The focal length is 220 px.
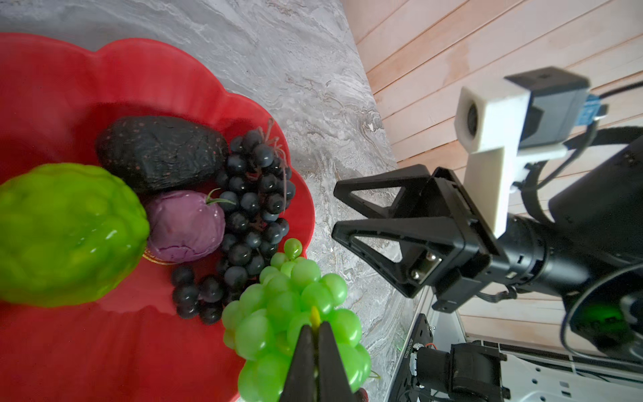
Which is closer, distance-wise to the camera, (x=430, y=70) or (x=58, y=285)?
(x=58, y=285)

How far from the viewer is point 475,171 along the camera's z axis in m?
0.159

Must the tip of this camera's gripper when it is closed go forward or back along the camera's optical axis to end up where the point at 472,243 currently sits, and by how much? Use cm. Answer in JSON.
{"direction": "forward", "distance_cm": 4.5}

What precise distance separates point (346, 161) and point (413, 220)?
0.275 m

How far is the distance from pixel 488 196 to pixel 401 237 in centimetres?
6.2

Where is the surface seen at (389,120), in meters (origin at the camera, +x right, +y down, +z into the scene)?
(0.203, -0.221, 0.617)

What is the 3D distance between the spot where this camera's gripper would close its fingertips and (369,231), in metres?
0.086

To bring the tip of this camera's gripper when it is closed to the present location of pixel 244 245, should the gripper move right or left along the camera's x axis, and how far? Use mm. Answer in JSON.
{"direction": "left", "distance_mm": 60}

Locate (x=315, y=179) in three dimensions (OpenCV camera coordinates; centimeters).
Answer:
(0.0, -4.0, 34.7)

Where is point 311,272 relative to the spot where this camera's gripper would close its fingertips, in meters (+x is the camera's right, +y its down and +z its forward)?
(-0.001, -0.015, 0.038)

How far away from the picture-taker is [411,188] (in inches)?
7.58

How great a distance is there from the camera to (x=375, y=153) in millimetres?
503

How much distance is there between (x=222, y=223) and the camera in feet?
0.605

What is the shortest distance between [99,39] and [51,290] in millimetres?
193

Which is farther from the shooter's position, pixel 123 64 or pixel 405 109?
pixel 405 109

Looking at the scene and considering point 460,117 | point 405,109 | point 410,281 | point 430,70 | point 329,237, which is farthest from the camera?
point 405,109

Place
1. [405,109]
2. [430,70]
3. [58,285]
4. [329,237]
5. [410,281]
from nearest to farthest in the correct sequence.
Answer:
1. [58,285]
2. [410,281]
3. [329,237]
4. [430,70]
5. [405,109]

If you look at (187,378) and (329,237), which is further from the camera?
(329,237)

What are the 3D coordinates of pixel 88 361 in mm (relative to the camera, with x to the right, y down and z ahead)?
(-141, 89, 139)

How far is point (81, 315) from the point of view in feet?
0.490

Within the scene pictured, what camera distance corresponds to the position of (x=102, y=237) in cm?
11.5

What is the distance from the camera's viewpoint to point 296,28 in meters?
0.380

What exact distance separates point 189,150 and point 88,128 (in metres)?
0.064

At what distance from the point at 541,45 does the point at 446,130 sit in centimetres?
19.7

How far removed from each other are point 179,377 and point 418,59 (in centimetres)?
67.0

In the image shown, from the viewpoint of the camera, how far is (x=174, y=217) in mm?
156

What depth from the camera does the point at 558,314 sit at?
561 millimetres
